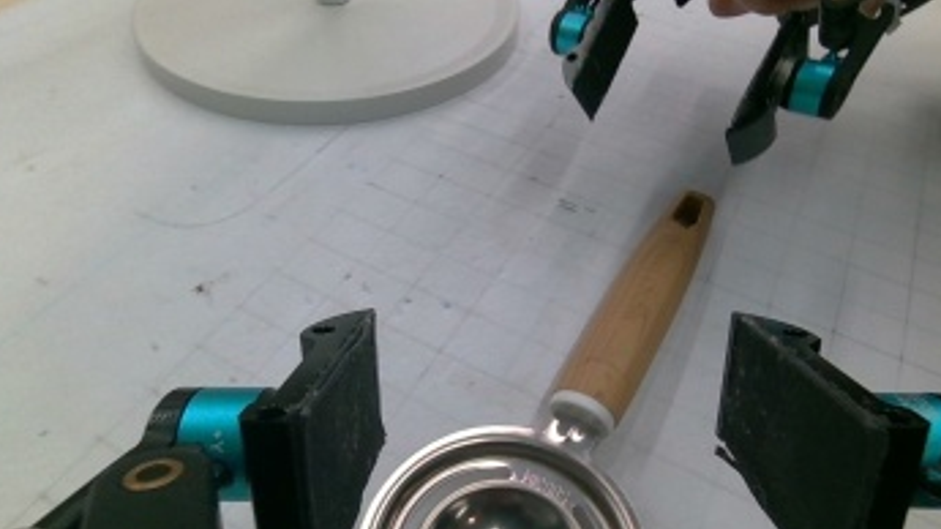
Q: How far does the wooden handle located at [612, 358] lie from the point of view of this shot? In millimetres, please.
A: 179
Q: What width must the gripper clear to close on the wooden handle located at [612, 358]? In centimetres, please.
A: 2.2
